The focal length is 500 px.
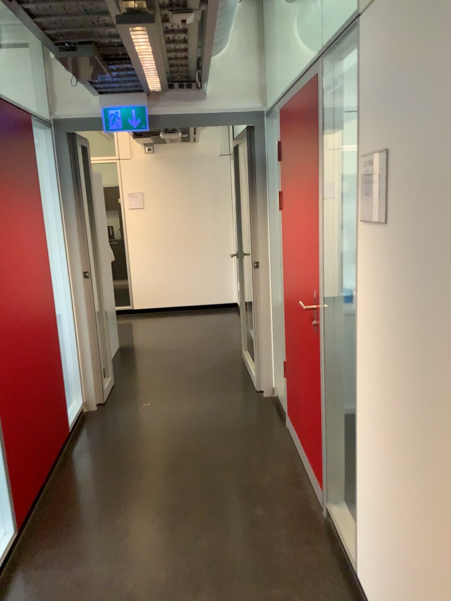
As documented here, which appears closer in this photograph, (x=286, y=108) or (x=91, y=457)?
(x=286, y=108)

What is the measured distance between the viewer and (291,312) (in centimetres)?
286

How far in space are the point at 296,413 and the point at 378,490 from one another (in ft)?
4.42

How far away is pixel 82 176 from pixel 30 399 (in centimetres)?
198

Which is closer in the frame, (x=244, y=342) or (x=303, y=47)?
(x=303, y=47)

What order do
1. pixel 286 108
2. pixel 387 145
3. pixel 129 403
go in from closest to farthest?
pixel 387 145 < pixel 286 108 < pixel 129 403

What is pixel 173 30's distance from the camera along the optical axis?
87.6 inches

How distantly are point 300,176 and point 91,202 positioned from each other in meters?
2.24

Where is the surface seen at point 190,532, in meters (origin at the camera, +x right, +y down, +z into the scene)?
(-0.17, 1.16, 2.41)

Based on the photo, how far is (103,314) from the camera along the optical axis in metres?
4.23

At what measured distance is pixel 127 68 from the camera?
2676 millimetres

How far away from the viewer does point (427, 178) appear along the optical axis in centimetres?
117

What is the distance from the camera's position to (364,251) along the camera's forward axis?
163 cm

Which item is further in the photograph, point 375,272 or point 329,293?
point 329,293

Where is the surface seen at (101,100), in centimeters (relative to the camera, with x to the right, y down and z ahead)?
(-87, -136, 350)

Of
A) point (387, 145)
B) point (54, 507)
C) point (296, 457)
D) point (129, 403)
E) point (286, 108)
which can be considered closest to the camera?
point (387, 145)

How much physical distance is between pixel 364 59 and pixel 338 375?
1333 mm

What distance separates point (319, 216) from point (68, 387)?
2149 millimetres

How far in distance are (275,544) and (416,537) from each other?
1.11 meters

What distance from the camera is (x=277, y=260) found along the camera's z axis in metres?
3.61

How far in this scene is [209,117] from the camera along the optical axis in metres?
3.53

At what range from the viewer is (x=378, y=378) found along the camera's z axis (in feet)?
5.26

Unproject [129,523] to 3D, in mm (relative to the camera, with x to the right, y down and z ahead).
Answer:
(-479, 1154, 2500)
